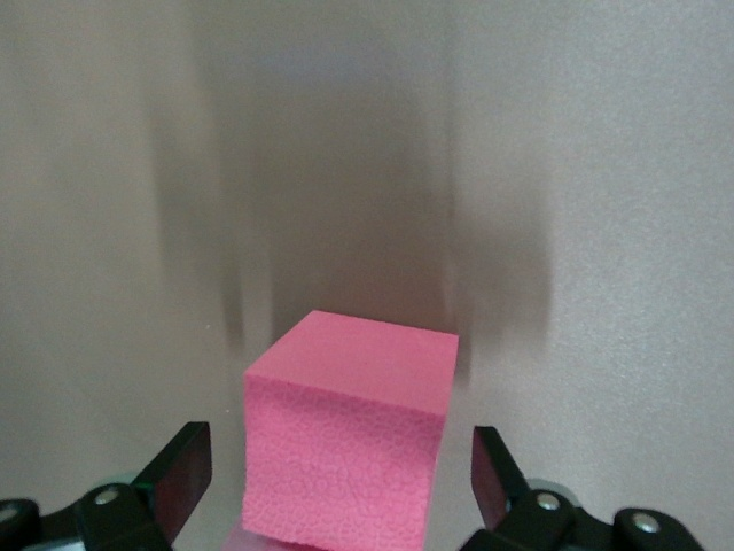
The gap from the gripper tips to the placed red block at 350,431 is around 43 mm.
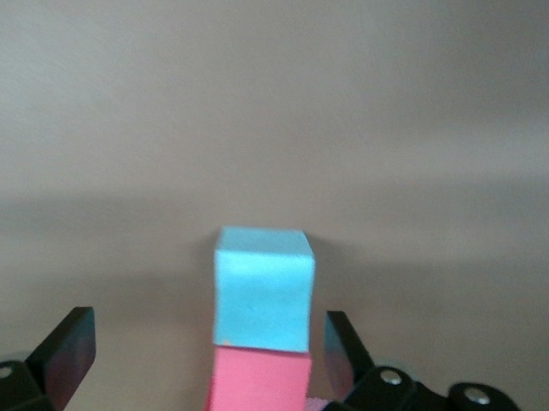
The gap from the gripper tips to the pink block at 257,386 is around 105 mm.
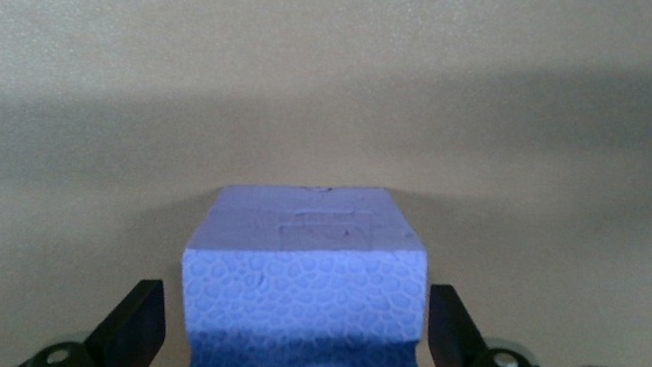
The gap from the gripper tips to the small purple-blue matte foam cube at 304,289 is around 63 mm.
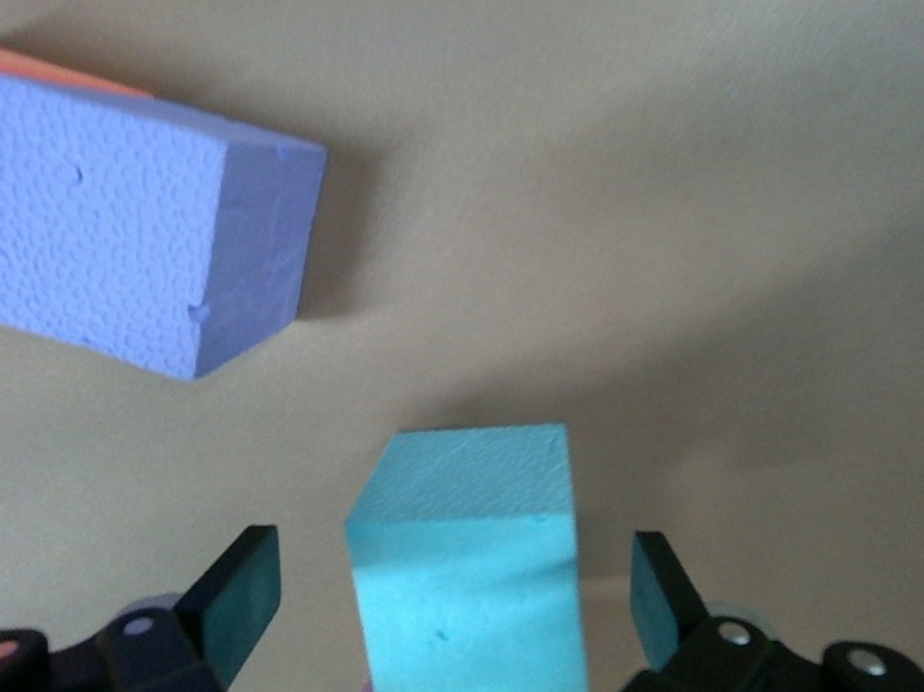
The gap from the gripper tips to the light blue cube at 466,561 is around 15 mm.
